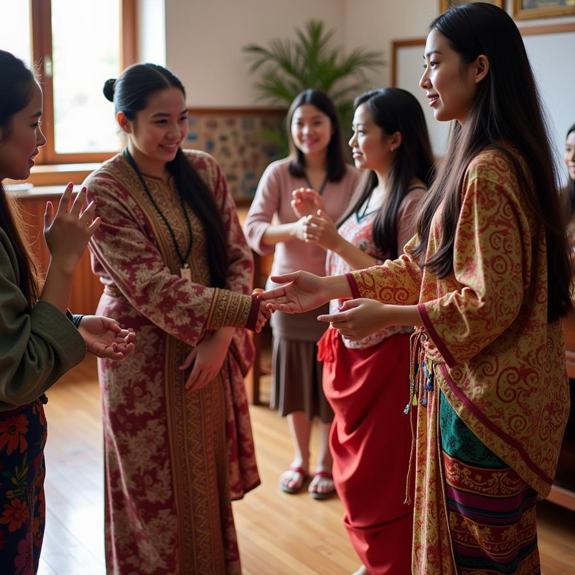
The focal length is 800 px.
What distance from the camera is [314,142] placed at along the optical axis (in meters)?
3.34

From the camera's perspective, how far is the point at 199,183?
7.86 ft

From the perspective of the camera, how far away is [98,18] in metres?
5.22

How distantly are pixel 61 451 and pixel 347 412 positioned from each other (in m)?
1.82

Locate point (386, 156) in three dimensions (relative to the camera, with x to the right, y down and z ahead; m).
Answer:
(0.32, -0.42, 2.55)

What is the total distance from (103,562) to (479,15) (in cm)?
216

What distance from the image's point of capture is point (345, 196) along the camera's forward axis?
132 inches

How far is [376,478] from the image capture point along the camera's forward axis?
2.40m

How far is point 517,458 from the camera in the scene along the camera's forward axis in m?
1.60

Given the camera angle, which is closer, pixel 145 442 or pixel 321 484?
pixel 145 442

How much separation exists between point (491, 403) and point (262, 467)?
2.14 meters

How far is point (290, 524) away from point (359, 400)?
876 mm

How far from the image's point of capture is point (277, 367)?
11.6ft

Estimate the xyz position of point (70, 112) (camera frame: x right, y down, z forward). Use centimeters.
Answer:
(-143, -115, 524)

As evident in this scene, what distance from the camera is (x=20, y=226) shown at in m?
1.71

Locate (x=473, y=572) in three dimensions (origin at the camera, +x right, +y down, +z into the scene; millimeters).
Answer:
(385, 589, 1668)

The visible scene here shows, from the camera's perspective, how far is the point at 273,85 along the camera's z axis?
549 cm

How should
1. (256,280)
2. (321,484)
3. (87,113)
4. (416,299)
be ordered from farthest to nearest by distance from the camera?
(87,113) → (256,280) → (321,484) → (416,299)

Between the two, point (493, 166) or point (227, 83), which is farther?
point (227, 83)

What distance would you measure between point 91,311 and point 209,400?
295 cm

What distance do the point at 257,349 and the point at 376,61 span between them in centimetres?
244

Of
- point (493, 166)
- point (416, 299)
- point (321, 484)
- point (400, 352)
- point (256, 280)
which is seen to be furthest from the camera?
point (256, 280)

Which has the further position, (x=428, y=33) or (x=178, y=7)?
(x=178, y=7)
